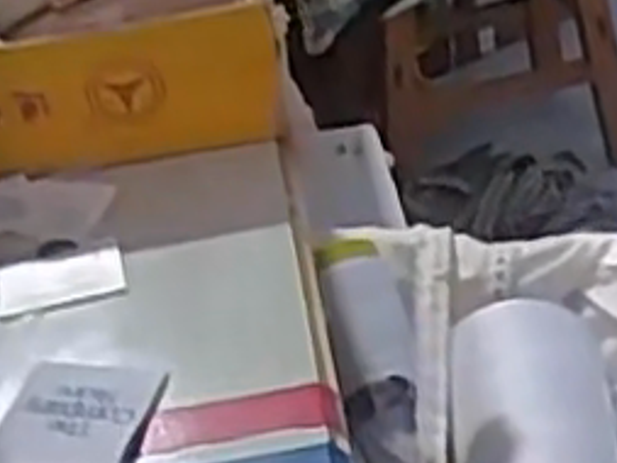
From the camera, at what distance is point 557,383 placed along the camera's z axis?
0.718m

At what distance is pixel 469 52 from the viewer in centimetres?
226.7

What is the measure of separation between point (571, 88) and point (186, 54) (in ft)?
5.137

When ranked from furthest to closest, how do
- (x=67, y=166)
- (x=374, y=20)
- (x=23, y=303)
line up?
(x=374, y=20), (x=67, y=166), (x=23, y=303)

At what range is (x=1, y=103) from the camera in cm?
49.5

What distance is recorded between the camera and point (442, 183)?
1861 millimetres

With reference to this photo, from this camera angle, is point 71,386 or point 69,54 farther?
point 69,54

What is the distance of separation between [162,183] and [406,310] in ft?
0.941

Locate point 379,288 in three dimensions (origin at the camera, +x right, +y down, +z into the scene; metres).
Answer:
(0.036, 0.029, 0.771)

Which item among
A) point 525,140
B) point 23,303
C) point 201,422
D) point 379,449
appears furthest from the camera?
point 525,140

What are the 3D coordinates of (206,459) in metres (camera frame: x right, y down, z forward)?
(-0.026, 0.058, 0.388)

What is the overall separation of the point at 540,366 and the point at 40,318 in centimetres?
33.8

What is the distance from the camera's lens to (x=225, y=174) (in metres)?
0.510

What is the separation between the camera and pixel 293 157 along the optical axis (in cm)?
51.5

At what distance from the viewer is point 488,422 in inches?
26.36

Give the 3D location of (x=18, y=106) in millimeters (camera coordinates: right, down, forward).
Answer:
(-96, -42, 495)

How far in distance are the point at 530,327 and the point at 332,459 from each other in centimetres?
38.3

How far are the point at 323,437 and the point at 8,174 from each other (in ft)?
0.577

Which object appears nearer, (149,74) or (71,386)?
(71,386)

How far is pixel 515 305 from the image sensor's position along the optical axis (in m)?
0.764

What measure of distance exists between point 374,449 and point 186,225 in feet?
0.952

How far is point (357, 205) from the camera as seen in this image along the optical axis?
129.1cm

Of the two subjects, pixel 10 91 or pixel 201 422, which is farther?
pixel 10 91
